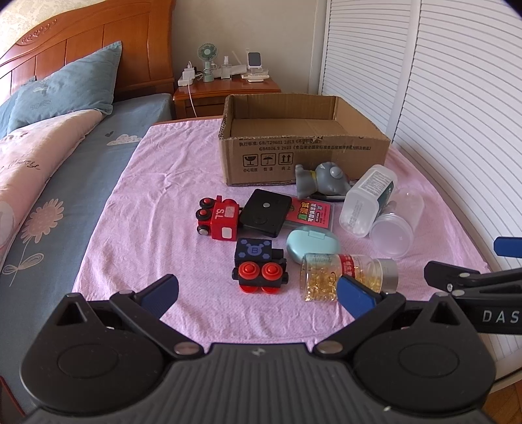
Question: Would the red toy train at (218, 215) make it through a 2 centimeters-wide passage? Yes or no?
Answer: No

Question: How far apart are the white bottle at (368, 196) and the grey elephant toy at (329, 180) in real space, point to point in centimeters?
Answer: 6.1 centimeters

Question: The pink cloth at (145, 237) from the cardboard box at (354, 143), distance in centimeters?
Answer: 30.6 centimeters

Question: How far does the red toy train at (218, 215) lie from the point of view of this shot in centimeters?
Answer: 26.8 centimeters

